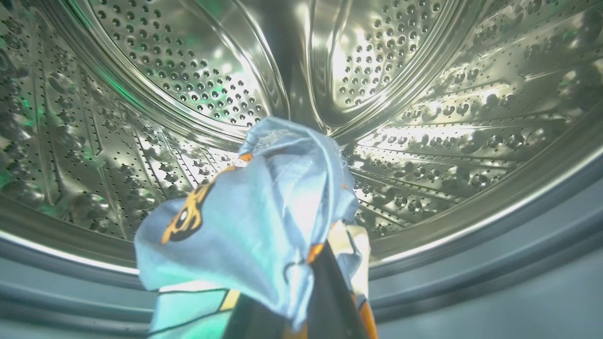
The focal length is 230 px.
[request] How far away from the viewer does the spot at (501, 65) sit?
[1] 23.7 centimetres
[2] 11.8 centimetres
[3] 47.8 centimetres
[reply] [1] 23.7 centimetres
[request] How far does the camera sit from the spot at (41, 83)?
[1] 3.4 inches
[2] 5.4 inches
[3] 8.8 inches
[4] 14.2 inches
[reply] [3] 8.8 inches
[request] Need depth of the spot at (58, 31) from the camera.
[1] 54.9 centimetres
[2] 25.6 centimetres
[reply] [2] 25.6 centimetres
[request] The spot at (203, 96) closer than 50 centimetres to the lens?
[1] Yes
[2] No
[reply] [1] Yes
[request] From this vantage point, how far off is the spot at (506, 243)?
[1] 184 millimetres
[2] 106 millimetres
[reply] [2] 106 millimetres
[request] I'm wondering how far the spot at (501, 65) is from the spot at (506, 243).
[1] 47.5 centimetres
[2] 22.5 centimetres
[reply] [2] 22.5 centimetres
